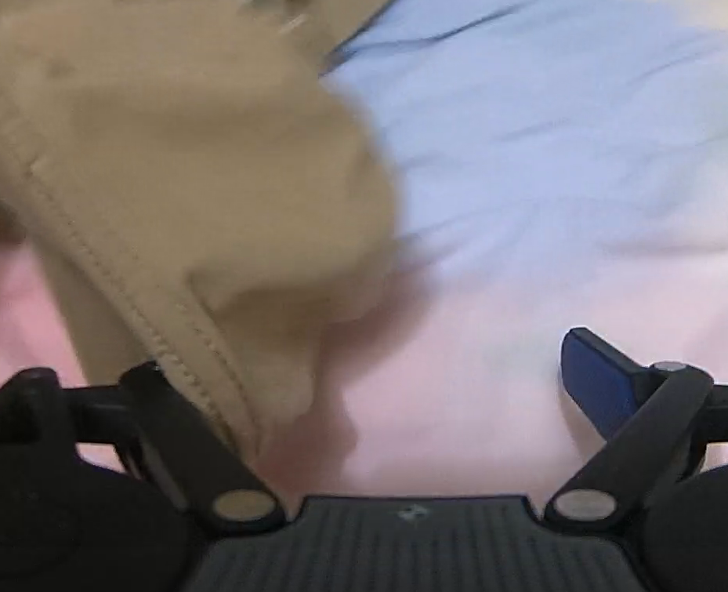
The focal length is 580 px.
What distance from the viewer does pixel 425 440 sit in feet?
0.577

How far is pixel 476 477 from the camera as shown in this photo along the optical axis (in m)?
0.168

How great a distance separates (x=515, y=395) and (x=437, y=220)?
0.254 feet

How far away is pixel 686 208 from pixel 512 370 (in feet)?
0.346

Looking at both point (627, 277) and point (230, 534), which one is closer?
point (230, 534)

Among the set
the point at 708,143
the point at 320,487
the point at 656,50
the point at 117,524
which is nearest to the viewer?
the point at 117,524

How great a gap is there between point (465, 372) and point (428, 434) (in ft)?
0.079

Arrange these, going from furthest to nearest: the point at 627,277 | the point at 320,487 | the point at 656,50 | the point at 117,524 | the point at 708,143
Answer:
1. the point at 656,50
2. the point at 708,143
3. the point at 627,277
4. the point at 320,487
5. the point at 117,524

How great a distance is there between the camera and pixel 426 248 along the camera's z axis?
0.702ft

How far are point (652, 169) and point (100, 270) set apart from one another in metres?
0.219

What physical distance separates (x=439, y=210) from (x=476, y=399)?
8.0 cm

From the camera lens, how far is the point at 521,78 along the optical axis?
0.265m

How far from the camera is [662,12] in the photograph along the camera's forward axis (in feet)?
0.947

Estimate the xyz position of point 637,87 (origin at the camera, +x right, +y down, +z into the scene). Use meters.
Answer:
(0.137, -0.102, 0.255)

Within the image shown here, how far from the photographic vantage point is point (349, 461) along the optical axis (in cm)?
17.5

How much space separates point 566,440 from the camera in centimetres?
16.9

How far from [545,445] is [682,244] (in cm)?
10.0

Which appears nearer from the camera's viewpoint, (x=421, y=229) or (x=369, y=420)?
(x=369, y=420)

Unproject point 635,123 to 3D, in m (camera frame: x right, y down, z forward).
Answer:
(0.126, -0.078, 0.242)

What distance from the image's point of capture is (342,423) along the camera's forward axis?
18.2cm

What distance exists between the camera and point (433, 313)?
19.9cm

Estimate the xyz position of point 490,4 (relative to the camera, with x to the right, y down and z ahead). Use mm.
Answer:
(73, -169, 304)

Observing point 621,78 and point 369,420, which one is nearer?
point 369,420
